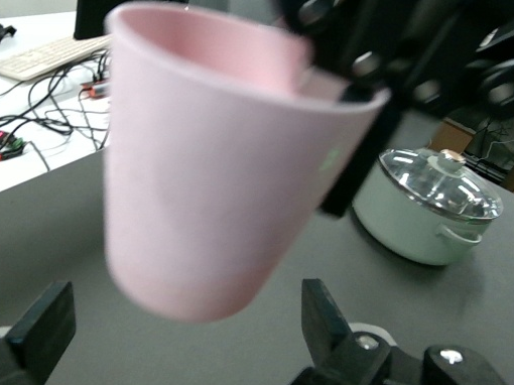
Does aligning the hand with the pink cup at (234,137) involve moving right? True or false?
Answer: true
